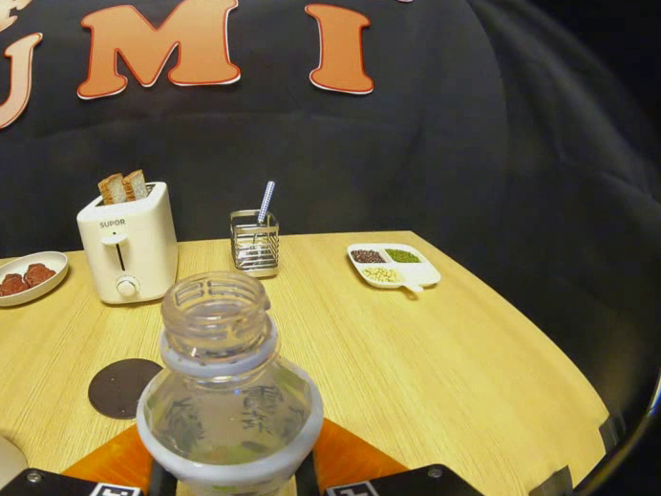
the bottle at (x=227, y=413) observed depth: 75 mm
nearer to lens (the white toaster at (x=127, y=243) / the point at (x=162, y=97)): the white toaster at (x=127, y=243)
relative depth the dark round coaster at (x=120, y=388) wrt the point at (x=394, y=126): -470 mm
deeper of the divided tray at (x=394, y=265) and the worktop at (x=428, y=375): the divided tray
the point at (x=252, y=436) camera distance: 74 mm
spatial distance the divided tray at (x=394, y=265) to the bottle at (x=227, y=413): 507 mm
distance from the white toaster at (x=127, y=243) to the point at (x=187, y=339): 359 mm
